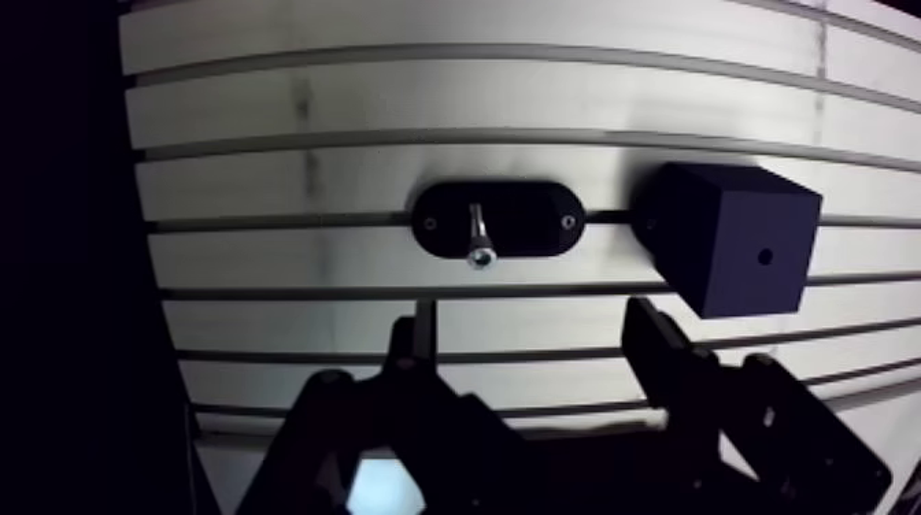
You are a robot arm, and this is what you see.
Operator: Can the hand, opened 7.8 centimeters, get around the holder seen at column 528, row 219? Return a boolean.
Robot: true
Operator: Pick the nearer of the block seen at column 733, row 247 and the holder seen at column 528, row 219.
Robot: the block
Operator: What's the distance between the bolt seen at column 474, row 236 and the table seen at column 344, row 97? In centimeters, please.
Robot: 11.1 centimeters
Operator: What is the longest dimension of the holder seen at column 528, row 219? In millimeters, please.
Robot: 105 millimeters
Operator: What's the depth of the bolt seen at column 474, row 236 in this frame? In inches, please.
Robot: 10.8 inches
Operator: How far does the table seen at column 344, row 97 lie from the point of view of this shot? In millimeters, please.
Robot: 290 millimeters
